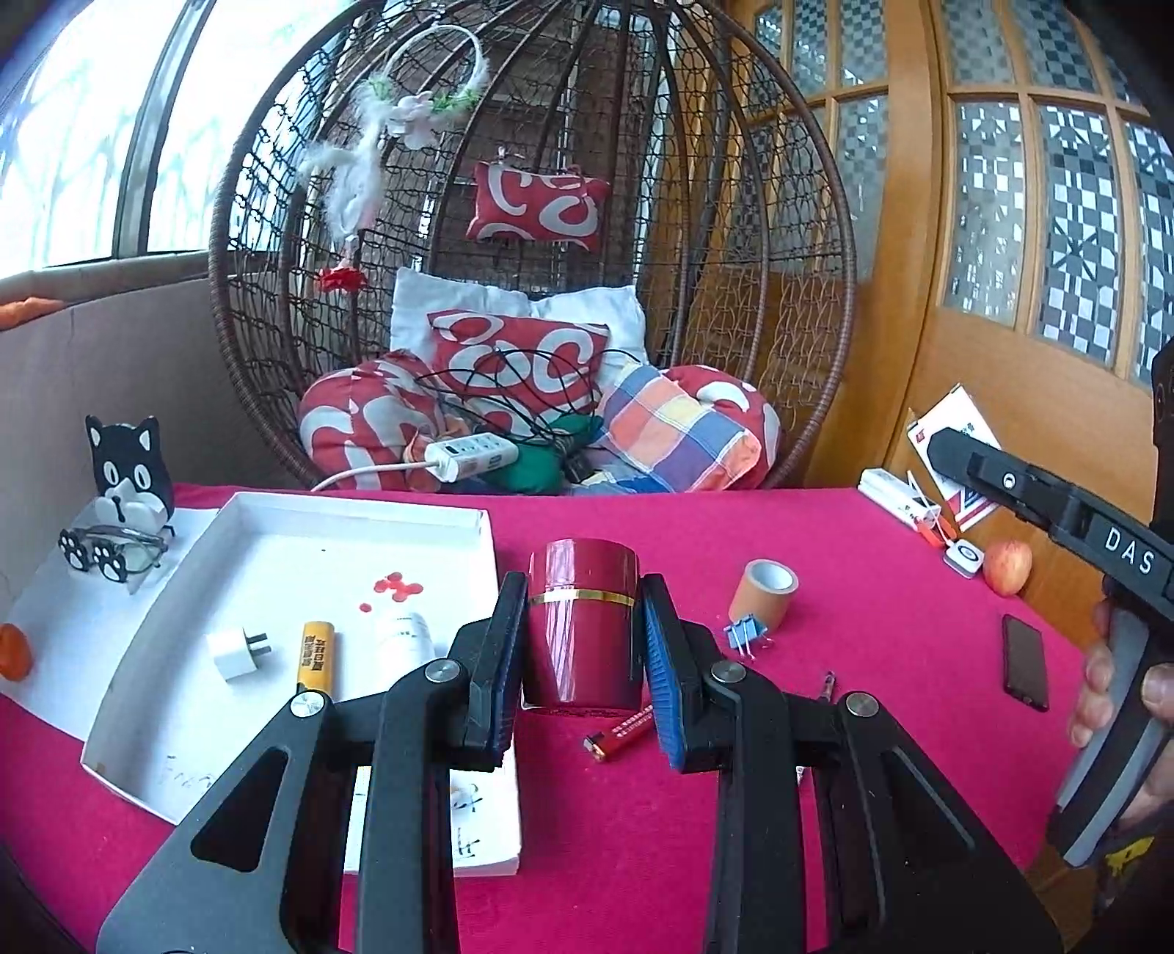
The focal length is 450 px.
true width of the red tin - 2.4 cm.
camera-nearest of the table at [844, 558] and the red tin - The red tin.
the white tray distance to camera - 39.9 cm.
